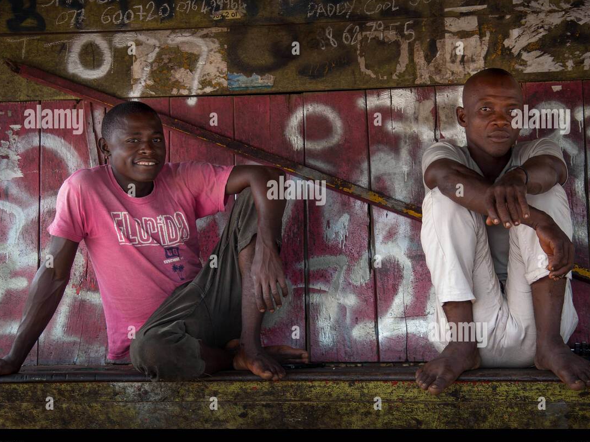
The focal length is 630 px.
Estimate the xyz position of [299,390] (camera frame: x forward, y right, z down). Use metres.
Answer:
(2.45, 0.02, 0.66)

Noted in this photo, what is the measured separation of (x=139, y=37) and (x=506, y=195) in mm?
2189

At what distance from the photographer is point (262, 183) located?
273 centimetres

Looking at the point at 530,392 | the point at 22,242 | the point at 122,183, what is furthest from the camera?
the point at 22,242

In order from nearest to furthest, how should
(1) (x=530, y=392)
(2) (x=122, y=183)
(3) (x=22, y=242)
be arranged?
(1) (x=530, y=392)
(2) (x=122, y=183)
(3) (x=22, y=242)

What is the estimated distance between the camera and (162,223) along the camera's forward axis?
9.42 feet

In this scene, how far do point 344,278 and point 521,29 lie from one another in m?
1.60

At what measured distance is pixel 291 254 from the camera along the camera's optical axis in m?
3.36

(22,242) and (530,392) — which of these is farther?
(22,242)

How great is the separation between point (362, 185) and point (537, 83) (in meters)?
1.05

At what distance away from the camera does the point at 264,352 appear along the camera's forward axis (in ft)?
8.65

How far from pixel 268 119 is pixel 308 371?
4.68 feet

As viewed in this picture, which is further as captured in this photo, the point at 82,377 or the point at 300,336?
the point at 300,336

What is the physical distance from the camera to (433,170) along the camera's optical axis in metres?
2.51

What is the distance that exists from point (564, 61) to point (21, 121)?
2.92m

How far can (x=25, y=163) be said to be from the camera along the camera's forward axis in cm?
344

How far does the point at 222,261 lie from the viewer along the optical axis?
2.83m

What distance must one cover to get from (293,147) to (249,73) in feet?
1.53

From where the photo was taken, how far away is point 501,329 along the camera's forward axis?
2462mm

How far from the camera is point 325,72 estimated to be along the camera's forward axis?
3.35 m

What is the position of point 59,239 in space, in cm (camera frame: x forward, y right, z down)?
(273, -103, 8)

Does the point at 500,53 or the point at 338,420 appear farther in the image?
the point at 500,53

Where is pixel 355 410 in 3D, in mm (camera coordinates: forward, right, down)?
(2429, 235, 734)
